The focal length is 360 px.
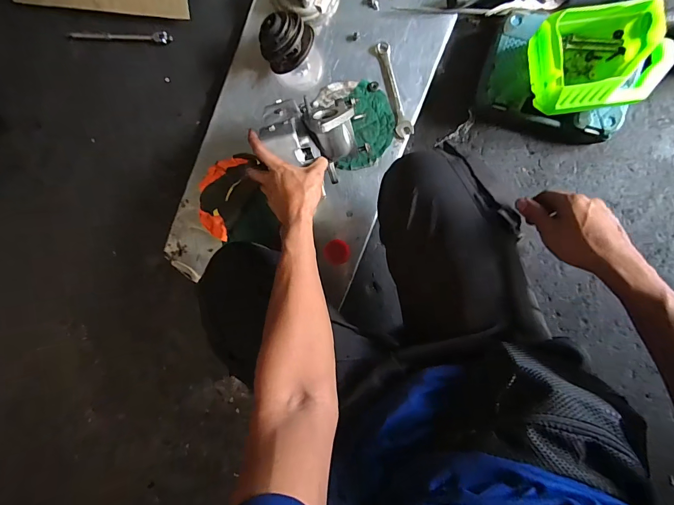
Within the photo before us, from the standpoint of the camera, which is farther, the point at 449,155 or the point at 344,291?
the point at 344,291

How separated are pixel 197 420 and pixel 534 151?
0.948m

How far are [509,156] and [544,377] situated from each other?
0.532 meters

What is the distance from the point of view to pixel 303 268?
465 mm

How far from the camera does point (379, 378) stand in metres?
0.464

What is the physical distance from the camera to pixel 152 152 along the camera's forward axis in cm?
84.5

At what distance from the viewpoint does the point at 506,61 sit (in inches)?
27.53

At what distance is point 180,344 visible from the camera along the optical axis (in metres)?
0.847

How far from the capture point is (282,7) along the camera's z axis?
765mm

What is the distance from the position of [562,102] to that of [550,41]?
0.102m

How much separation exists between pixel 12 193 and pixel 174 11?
1.842 feet

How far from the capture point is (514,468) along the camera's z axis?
1.047 feet

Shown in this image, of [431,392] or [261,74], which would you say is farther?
[261,74]

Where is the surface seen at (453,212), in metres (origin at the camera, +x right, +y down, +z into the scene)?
(0.160, -0.056, 0.498)

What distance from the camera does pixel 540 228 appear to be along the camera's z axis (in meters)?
0.442

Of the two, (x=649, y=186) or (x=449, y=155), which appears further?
(x=649, y=186)

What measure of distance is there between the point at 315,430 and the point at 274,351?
93 mm

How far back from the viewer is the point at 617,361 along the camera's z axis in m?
0.718

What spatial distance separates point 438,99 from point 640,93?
1.102 ft

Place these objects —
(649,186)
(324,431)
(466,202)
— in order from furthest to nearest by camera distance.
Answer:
(649,186), (466,202), (324,431)

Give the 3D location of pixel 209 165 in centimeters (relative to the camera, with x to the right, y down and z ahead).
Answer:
(-27.4, -18.8, 77.8)

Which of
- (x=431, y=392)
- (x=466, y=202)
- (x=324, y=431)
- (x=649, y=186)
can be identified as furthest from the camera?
(x=649, y=186)

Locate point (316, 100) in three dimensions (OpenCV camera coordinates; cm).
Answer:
(-4.3, -32.0, 76.1)
